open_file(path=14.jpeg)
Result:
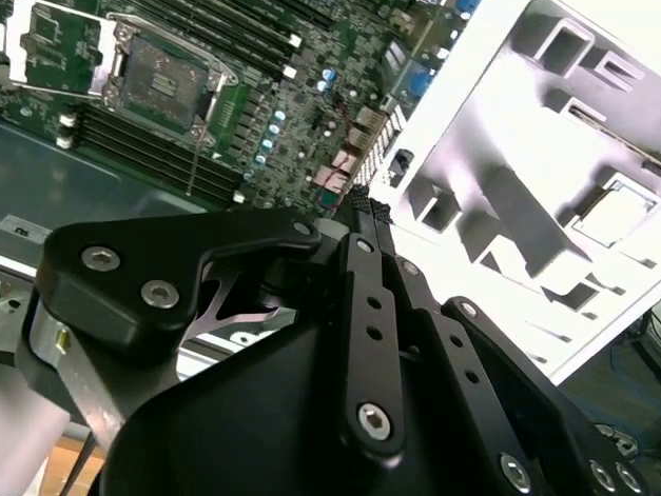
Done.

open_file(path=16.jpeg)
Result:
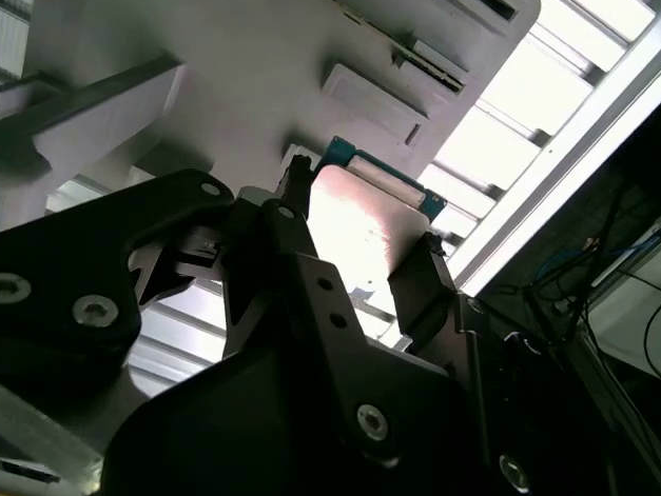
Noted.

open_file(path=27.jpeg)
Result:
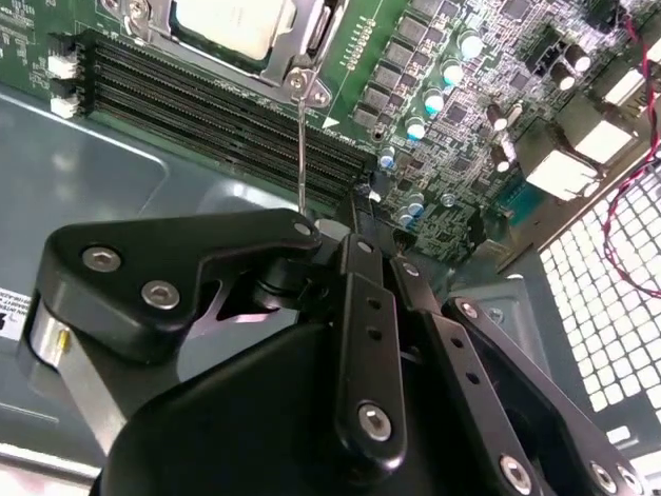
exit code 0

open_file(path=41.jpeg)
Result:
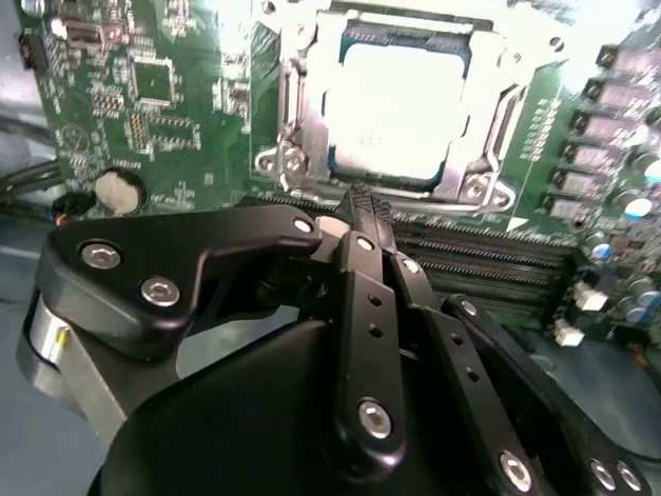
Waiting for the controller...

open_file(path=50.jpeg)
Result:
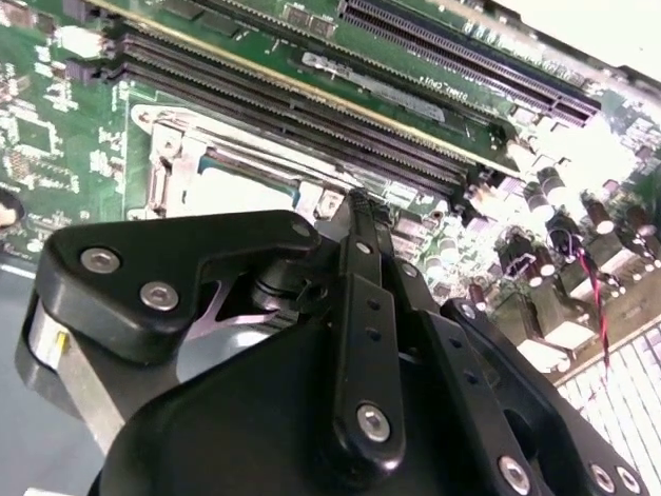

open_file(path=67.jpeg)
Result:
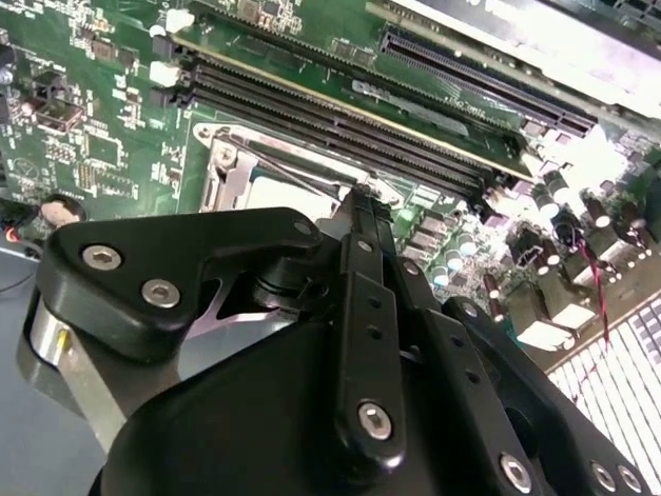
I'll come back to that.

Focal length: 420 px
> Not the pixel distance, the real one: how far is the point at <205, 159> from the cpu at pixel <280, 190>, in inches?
Approximately 1.5 inches
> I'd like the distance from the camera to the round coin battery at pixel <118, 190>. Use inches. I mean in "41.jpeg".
Approximately 7.1 inches
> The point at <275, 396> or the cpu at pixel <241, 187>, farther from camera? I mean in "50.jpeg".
The cpu at pixel <241, 187>
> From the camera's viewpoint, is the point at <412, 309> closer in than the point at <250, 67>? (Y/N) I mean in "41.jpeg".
Y
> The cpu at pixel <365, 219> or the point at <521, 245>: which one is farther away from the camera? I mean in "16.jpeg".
The point at <521, 245>
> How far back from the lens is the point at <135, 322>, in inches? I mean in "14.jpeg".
Approximately 2.6 inches
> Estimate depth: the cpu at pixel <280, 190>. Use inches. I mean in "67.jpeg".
Approximately 7.7 inches
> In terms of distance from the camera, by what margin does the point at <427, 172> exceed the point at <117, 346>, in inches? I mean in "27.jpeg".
Approximately 5.6 inches
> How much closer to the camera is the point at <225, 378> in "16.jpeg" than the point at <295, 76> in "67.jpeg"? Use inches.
2.9 inches
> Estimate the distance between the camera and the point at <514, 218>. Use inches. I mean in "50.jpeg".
Approximately 7.0 inches
